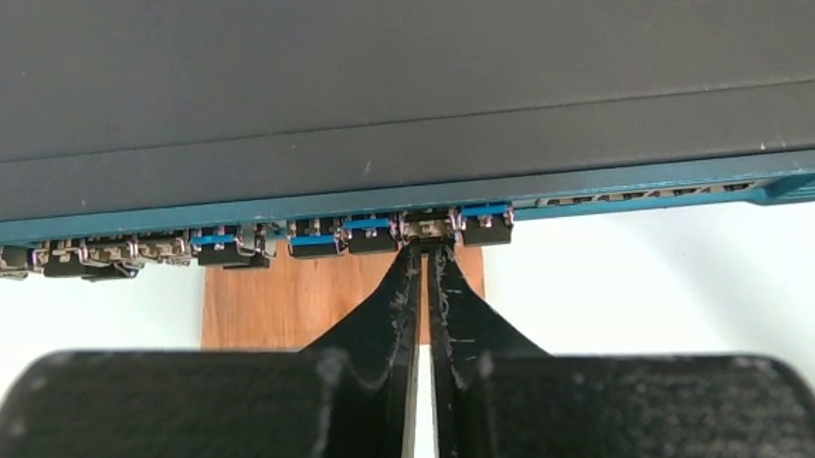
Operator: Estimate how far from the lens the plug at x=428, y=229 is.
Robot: ~13.6 centimetres
